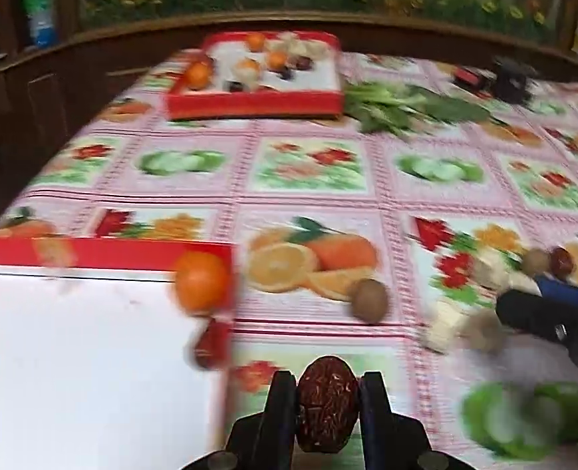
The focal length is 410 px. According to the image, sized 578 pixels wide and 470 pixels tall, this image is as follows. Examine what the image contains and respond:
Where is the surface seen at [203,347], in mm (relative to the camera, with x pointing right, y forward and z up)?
(-41, 187, -53)

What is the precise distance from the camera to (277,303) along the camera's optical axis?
239 mm

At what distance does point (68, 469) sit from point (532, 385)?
0.24 m

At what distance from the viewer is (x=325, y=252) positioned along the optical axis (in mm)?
275

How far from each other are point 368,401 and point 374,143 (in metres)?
0.34

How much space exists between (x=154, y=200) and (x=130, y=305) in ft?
0.40

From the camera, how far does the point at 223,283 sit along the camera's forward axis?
21.0 centimetres

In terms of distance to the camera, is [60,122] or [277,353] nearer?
[277,353]

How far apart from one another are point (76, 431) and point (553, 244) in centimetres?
35.1

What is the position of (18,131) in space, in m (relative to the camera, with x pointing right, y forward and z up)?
(-0.969, 1.205, 0.391)

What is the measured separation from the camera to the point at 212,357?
0.18m

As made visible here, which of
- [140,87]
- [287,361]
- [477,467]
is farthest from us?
[140,87]

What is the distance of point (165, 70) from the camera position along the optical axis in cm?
59.9

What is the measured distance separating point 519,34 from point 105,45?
1442mm

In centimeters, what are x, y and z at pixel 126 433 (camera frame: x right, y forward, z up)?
(-7.7, 16.3, -8.9)

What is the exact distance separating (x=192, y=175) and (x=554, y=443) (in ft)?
1.09

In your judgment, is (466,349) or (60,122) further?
(60,122)

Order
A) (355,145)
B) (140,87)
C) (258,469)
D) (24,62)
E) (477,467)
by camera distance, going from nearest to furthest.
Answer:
(258,469)
(477,467)
(355,145)
(140,87)
(24,62)

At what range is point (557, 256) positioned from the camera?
0.827 ft

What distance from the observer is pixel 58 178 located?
34.5 cm

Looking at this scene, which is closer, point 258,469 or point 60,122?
point 258,469

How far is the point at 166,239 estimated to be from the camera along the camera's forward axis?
0.940 ft

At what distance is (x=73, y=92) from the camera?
1273mm
